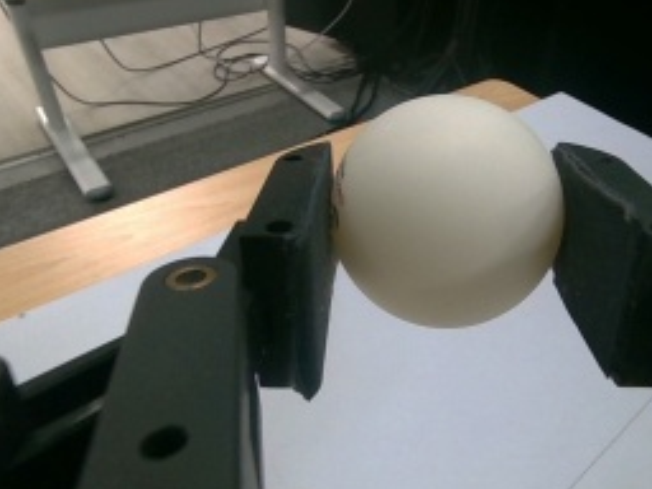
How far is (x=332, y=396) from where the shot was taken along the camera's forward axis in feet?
1.09

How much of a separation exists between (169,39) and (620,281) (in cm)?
259.9

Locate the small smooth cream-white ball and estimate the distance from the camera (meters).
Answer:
[449, 210], 0.098 meters

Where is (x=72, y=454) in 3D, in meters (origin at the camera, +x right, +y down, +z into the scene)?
(-0.031, 0.026, 0.073)

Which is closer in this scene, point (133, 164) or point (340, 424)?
point (340, 424)

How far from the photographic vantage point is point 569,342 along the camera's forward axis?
0.36 m

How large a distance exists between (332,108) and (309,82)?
26.1cm

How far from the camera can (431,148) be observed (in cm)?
10.1

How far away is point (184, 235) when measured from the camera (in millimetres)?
476

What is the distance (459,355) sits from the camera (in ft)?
1.16

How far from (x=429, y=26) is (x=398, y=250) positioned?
6.206ft

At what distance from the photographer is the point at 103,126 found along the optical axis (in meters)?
1.87

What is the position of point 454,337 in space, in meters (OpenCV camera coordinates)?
(0.087, 0.063, 0.365)

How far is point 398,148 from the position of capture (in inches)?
4.05

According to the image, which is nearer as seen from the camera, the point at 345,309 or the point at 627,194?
the point at 627,194

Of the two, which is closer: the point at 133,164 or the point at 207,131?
the point at 133,164

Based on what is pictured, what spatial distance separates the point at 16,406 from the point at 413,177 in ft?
0.22

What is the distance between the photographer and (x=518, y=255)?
3.91 inches
